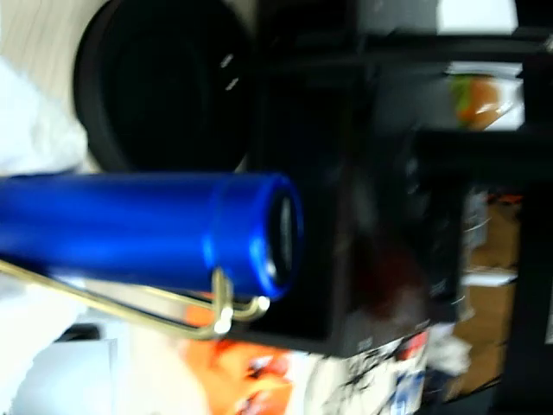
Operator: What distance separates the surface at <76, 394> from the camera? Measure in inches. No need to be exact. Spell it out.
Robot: Eleven inches
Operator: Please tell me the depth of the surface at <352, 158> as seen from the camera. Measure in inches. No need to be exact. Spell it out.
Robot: Thirteen inches
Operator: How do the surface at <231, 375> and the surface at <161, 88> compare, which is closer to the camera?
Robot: The surface at <161, 88>
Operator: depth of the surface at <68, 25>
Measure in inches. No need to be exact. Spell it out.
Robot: Ten inches
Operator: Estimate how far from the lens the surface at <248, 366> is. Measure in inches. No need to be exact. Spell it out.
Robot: Sixteen inches
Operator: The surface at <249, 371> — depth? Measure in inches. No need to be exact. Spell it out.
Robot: Sixteen inches
